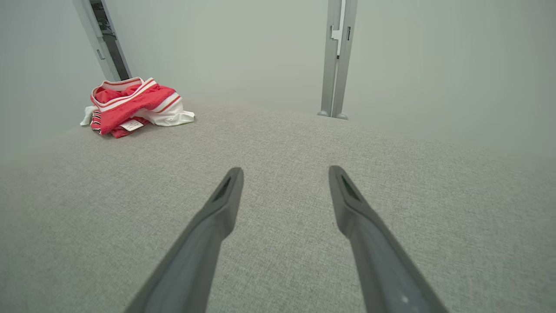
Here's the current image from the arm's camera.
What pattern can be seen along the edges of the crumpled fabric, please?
Red and white stripes
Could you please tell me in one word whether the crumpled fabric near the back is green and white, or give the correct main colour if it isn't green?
Red
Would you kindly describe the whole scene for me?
Two dark grey gripper fingers reach in from the bottom of the view over a wide, light grey surface. A crumpled piece of fabric in red and white lies towards the back left. Behind it are pale panels and upright metal-coloured posts.
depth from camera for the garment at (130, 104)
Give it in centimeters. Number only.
38.0
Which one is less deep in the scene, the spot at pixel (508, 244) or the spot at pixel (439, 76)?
spot at pixel (508, 244)
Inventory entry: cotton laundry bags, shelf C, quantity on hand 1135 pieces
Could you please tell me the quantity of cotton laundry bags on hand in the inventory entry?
1135 pieces
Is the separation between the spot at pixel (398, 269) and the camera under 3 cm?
No
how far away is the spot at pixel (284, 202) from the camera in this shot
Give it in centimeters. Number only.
23.1
